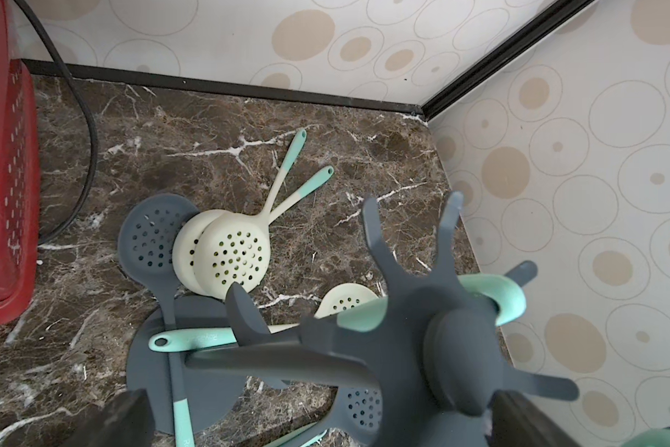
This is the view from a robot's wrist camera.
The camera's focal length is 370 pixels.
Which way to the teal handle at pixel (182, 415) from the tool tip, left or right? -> Easy: left.
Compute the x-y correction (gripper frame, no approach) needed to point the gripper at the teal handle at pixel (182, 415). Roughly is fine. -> You'd move 0.15 m to the left and 0.29 m down.
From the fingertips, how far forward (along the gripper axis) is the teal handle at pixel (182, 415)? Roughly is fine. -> Estimated 0.19 m.
